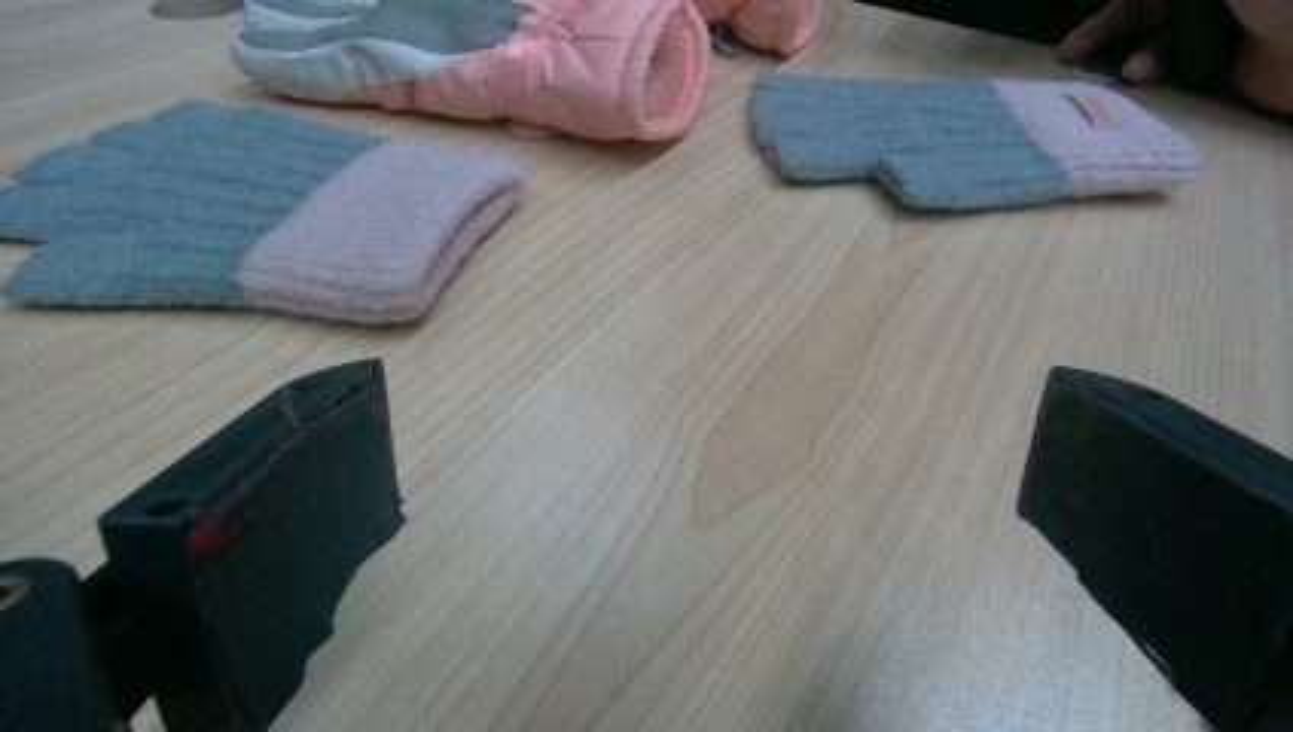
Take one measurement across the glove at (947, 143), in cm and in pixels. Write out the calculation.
Actual size ≈ 16.2 cm
Endpoints: (757, 138), (1195, 151)
Size in pixels = √((1195 - 757)² + (151 - 138)²) = 438 px
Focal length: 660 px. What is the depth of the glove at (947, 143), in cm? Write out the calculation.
Distance from the camera = focal length × actual size / size in pixels = 660 × 16.2 / 438 = 24.4 cm
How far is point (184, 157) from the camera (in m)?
0.22
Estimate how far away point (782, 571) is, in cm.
13.4
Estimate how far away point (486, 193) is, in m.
0.21
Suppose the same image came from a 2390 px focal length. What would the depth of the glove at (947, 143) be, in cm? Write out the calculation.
Distance from the camera = focal length × actual size / size in pixels = 2390 × 16.2 / 438 = 88.4 cm
